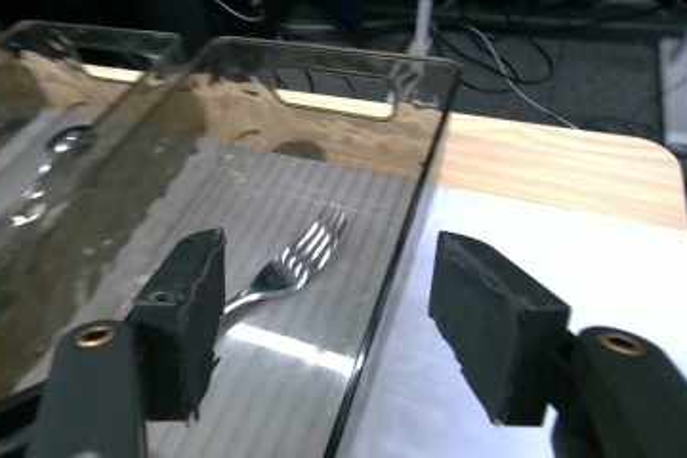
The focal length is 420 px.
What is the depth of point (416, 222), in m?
0.18
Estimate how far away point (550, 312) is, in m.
0.07
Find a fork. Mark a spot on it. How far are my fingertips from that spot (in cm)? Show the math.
Where the fingertips would meet: pixel (320, 253), depth: about 11.2 cm
Fork: pixel (289, 271), depth: about 23.7 cm
Ahead = object depth - fingertip depth = 23.7 - 11.2 = 12.5 cm
Right of the fingertips: about -0.8 cm
Down from the fingertips: about 1.8 cm
Distance = sqrt(ahead^2 + right^2 + down^2) = sqrt(12.5^2 + (-0.8)^2 + 1.8^2) = 12.7 cm
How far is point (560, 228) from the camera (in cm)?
22.9
